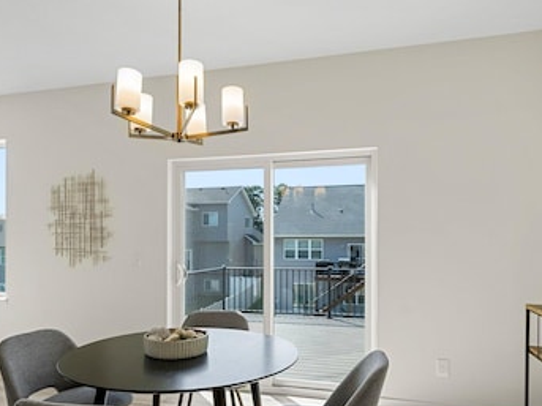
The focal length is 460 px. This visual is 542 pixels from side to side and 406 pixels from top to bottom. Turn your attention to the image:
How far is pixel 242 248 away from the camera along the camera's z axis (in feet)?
12.9

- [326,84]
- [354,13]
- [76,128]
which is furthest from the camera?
[76,128]

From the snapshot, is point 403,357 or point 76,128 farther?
point 76,128

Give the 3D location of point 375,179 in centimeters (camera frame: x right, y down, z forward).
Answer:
(79, -16, 355)

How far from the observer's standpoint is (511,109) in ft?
10.8

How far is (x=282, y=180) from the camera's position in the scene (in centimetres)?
387

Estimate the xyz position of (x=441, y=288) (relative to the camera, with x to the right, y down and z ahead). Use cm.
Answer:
(125, 63, 331)

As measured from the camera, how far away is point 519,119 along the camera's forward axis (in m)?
3.28

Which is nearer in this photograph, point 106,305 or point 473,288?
point 473,288

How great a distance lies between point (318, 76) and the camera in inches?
147

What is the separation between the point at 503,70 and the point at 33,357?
3.45 m

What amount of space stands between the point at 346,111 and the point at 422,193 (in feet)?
2.81

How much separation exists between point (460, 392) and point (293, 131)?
7.66 feet

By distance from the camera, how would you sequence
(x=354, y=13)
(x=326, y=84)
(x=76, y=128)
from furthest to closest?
(x=76, y=128) > (x=326, y=84) > (x=354, y=13)

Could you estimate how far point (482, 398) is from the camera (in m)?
3.14

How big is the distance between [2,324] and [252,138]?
3.10m

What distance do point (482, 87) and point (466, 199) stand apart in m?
0.79

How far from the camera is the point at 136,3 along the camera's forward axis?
2933mm

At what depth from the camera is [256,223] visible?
390cm

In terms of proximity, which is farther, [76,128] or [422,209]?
[76,128]

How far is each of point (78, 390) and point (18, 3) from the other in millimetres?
2323

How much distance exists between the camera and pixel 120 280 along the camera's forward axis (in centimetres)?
411

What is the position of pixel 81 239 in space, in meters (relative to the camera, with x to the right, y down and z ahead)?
(-1.77, 0.35, 4.27)
